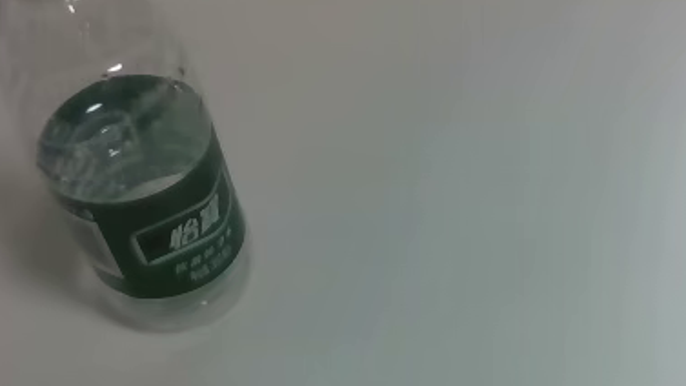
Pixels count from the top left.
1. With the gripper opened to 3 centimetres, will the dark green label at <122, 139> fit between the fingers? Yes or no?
No
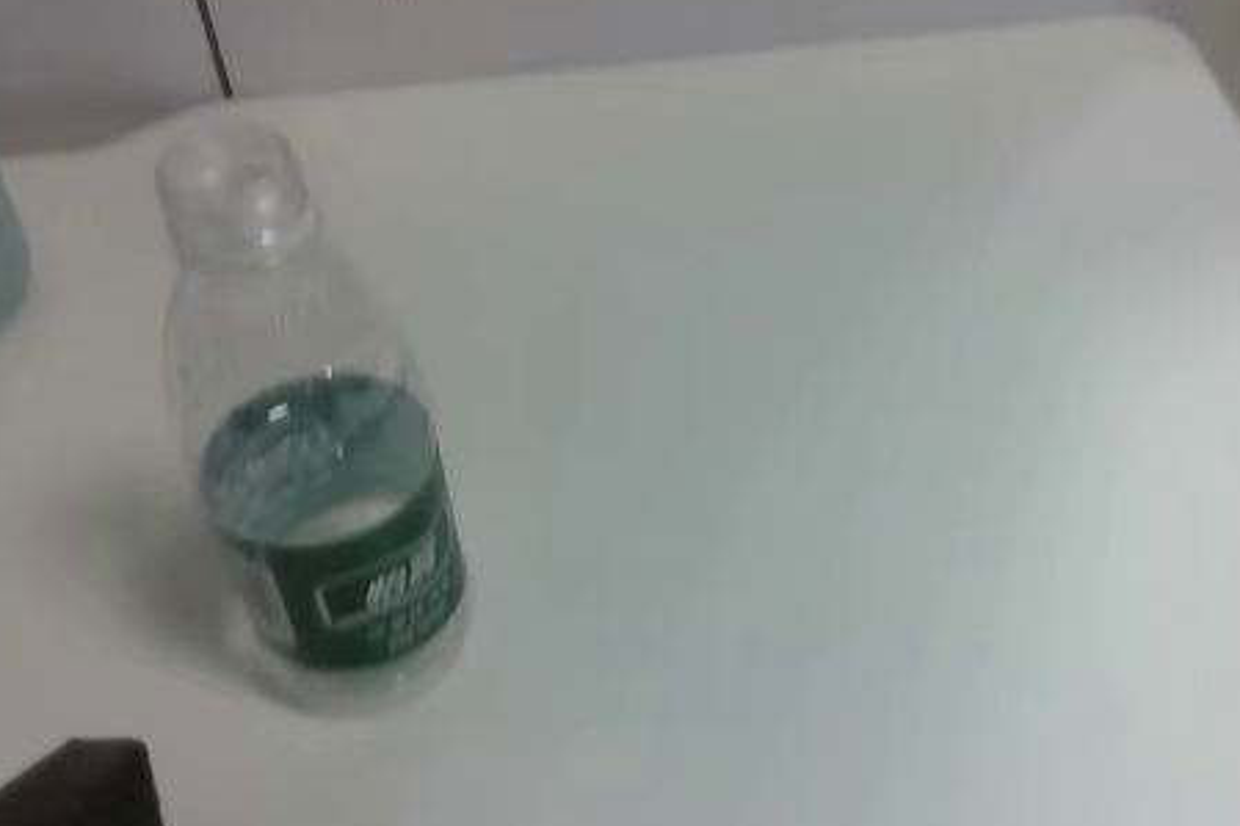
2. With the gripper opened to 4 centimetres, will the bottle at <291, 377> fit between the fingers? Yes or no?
No
